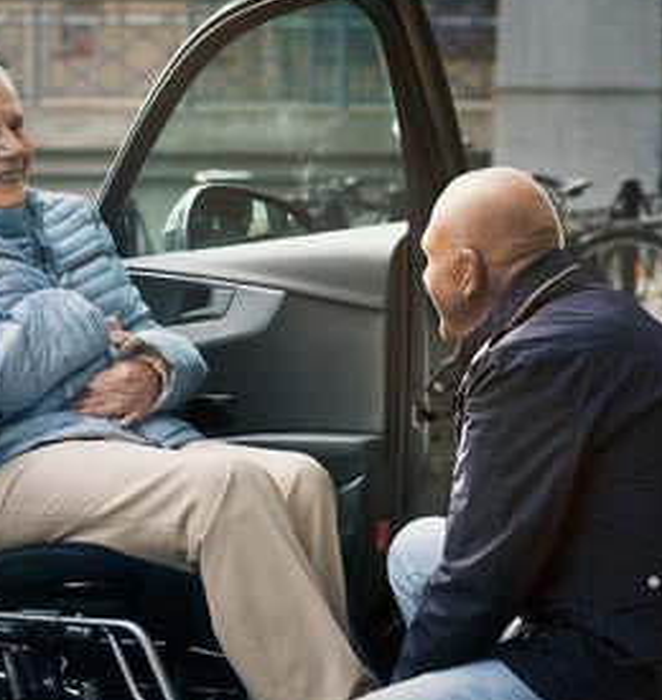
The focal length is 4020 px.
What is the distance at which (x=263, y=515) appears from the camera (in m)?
6.85

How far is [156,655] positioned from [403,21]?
129 centimetres

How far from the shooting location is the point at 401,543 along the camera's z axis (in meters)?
7.02

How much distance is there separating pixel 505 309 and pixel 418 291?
2.01 feet

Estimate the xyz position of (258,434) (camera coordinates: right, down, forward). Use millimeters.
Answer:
(-136, 158, 7554)

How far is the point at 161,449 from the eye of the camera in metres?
7.03

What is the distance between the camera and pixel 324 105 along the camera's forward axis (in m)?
18.7

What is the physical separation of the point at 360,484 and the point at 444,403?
250 millimetres

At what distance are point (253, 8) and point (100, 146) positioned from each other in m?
32.4

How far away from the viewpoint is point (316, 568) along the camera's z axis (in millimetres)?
6941

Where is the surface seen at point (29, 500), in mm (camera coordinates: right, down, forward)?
(-529, 264, 7037)

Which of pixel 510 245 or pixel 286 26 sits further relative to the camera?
pixel 286 26

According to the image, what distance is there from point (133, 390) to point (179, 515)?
0.45 metres

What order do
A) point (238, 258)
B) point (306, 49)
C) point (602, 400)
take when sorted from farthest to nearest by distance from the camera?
1. point (306, 49)
2. point (238, 258)
3. point (602, 400)

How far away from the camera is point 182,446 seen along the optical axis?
7232 mm

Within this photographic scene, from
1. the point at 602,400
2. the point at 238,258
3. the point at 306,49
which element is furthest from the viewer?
the point at 306,49

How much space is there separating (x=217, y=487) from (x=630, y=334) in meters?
0.78

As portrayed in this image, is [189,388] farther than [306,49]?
No

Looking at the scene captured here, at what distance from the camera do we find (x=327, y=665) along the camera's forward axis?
6834 mm

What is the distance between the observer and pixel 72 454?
7056 millimetres

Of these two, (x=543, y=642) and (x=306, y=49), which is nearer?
(x=543, y=642)

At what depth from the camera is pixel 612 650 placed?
6.50 meters

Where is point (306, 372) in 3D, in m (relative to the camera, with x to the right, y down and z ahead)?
(-0.05, 0.04, 7.52)
